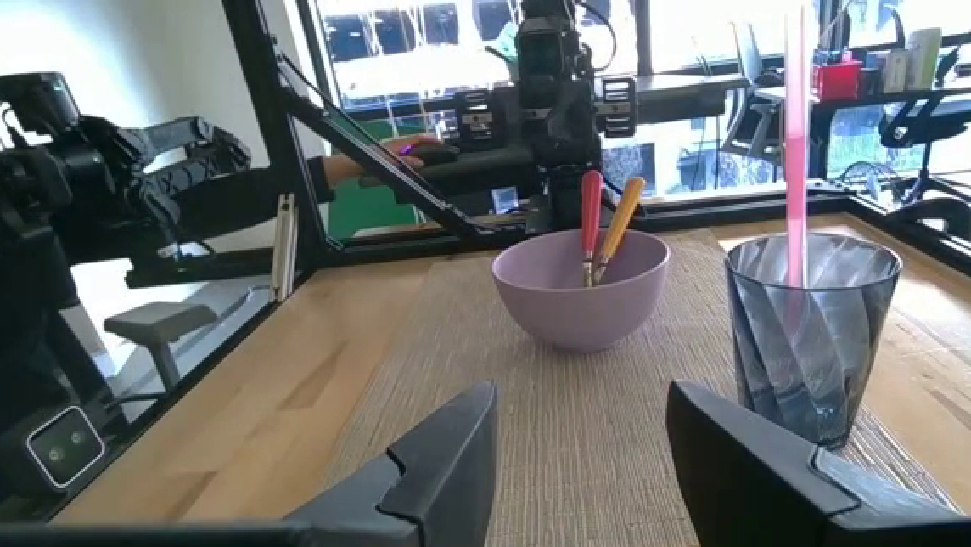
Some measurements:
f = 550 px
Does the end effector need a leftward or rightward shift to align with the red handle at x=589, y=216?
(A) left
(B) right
(B)
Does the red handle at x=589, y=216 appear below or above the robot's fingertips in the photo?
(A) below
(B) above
(B)
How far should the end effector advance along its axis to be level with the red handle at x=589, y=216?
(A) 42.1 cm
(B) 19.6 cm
(A)
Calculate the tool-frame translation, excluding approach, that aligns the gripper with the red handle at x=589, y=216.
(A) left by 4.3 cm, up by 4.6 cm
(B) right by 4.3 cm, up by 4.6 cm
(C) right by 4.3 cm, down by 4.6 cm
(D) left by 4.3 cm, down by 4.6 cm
(C)
